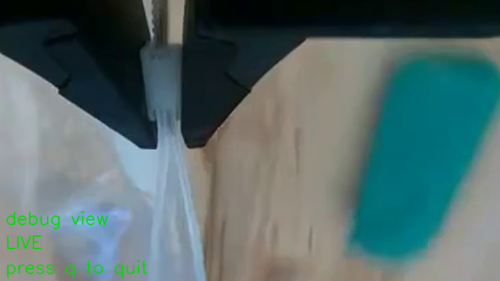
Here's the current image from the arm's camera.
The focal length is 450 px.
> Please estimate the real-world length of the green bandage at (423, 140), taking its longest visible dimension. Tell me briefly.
Around 4.4 inches, longest side.
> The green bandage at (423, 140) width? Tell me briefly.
About 1.9 inches across.
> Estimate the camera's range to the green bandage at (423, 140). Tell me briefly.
That's 8.1 inches.
